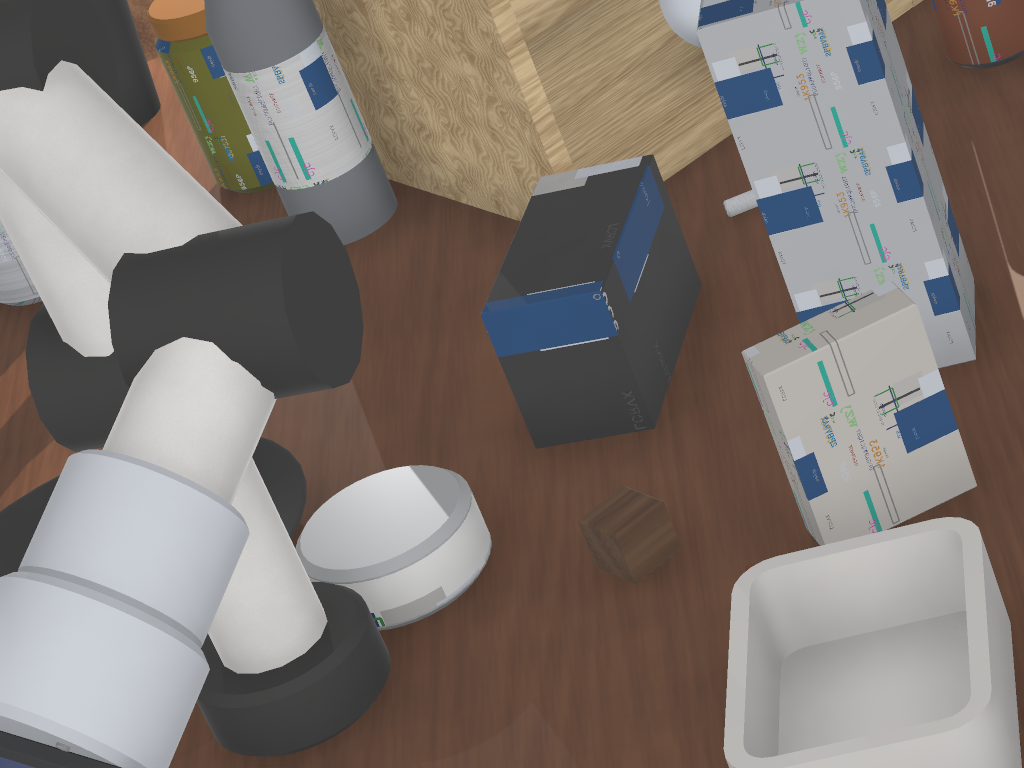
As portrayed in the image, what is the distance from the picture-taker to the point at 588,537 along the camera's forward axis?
1.33m

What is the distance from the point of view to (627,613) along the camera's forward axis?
130.5cm

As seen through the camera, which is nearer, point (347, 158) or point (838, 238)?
point (838, 238)

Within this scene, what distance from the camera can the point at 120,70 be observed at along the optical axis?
6.356ft

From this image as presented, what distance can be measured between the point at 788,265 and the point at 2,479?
0.48 metres

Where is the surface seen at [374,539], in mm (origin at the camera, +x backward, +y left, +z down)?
(-1359, 61, 69)

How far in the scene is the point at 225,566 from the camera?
3.486 ft

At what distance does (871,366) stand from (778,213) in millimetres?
120

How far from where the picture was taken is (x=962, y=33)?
1.60m

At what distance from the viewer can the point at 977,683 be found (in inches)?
43.65

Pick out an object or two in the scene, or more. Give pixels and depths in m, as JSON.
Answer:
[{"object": "tray", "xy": [873, 656], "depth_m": 1.214}, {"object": "box", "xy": [860, 416], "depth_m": 1.262}]

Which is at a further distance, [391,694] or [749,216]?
[749,216]

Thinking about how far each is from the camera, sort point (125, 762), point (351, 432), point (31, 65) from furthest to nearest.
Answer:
point (351, 432) > point (31, 65) > point (125, 762)

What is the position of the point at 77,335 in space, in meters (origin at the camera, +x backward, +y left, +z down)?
(-1.219, 0.174, -0.019)

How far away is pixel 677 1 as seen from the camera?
66.31 inches

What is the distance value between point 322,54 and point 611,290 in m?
0.34

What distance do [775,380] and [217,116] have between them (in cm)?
62.3

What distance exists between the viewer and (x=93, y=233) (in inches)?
43.86
